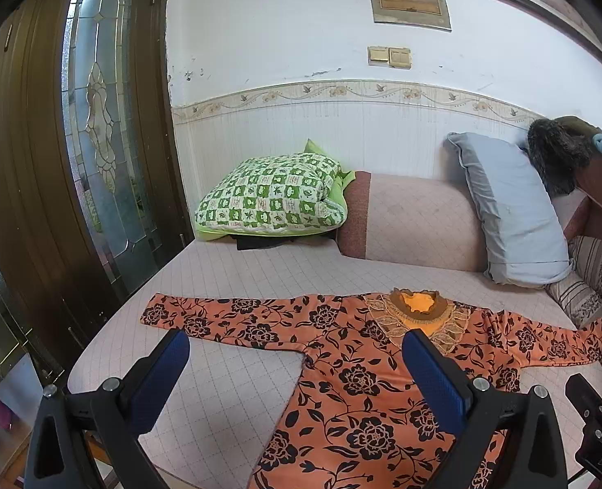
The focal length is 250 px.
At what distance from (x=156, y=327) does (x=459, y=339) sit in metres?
0.704

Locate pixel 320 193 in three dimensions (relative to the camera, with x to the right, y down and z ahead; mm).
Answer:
(55, -140, 681)

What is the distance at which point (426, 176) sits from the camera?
92.5cm

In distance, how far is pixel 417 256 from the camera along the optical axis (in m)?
0.741

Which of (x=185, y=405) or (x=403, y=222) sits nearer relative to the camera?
(x=185, y=405)

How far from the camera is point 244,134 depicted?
108.4 centimetres

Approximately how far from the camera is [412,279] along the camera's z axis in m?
0.664

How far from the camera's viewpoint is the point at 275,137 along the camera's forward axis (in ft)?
3.438

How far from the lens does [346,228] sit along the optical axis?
0.811 m

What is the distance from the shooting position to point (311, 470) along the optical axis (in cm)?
23.6

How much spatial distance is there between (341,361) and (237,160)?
103.3cm

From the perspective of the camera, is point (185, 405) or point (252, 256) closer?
point (185, 405)

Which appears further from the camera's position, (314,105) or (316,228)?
(314,105)

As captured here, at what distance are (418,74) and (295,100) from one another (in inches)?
20.78

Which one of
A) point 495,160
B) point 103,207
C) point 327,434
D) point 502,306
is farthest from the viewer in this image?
point 103,207

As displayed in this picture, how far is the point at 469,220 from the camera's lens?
0.680m

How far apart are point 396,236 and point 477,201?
308 millimetres

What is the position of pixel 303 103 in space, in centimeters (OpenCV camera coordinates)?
(1.3, -59.7, 94.4)

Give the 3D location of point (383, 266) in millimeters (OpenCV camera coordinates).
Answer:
(252, 65, 739)

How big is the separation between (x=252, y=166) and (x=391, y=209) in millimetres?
486

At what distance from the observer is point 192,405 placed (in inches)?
13.40

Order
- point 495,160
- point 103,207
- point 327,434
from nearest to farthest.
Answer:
point 327,434, point 495,160, point 103,207

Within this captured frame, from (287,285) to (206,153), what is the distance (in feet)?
2.975
